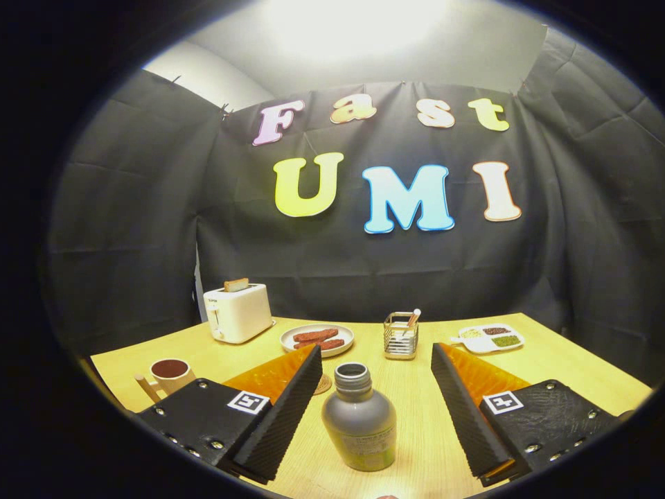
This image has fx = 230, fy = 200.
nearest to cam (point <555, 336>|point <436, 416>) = point <436, 416>
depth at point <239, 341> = 21.8 in
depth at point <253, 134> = 41.7 in
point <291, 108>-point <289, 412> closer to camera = point <289, 412>
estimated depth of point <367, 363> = 16.1 in
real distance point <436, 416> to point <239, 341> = 20.9 in
